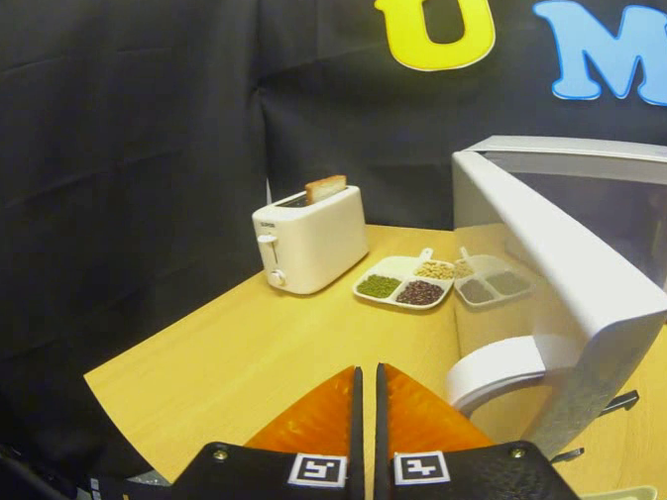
Query: What's the camera's distance to the point at (x=310, y=299)?
a: 14 inches
b: 21 inches
Result: b
Query: How far away from the viewer does the point at (x=381, y=141) sit?
a: 30 inches
b: 44 inches
c: 20 inches
d: 13 inches
Result: a
Query: For this image, determine the depth of the point at (x=266, y=144).
a: 36 inches
b: 17 inches
Result: a
Query: In terms of depth, which comes first from the camera: the point at (x=413, y=97) or the point at (x=182, y=208)?
a: the point at (x=413, y=97)
b: the point at (x=182, y=208)
Result: a
Query: What's the distance from my viewpoint to the point at (x=500, y=106)?
a: 93 inches
b: 23 inches
c: 11 inches
d: 46 inches
Result: b
Query: what depth is the point at (x=497, y=31) at
a: 19 inches
b: 41 inches
Result: a
